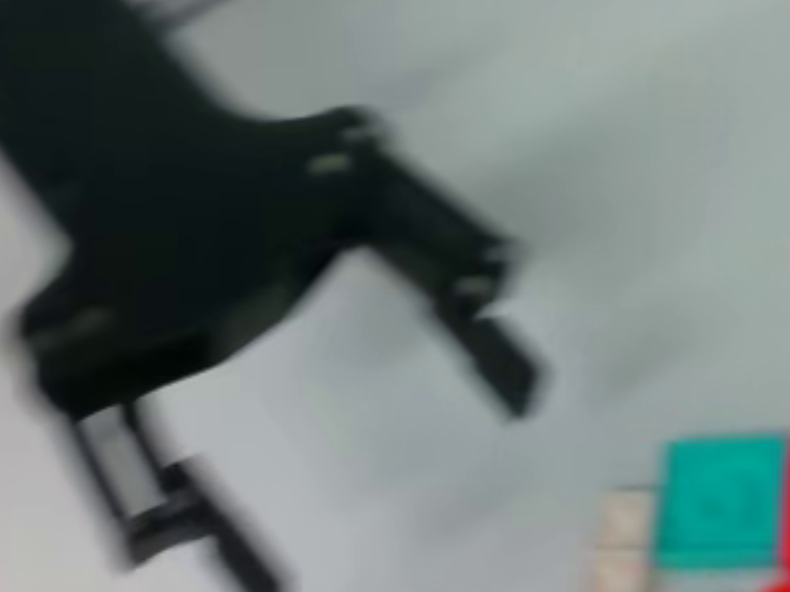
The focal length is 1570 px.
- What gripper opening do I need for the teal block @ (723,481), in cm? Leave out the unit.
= 3.1
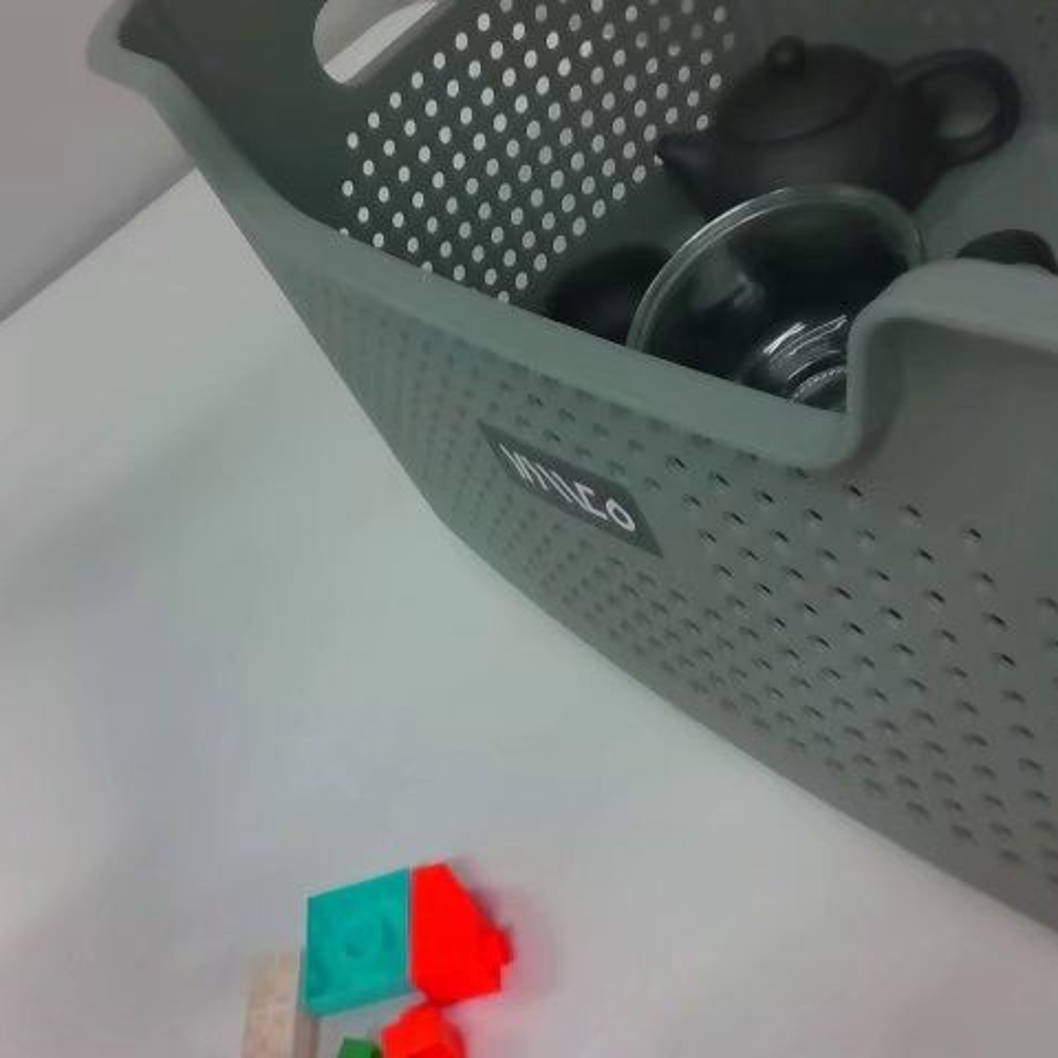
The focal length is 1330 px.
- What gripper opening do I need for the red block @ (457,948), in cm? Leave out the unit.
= 2.4
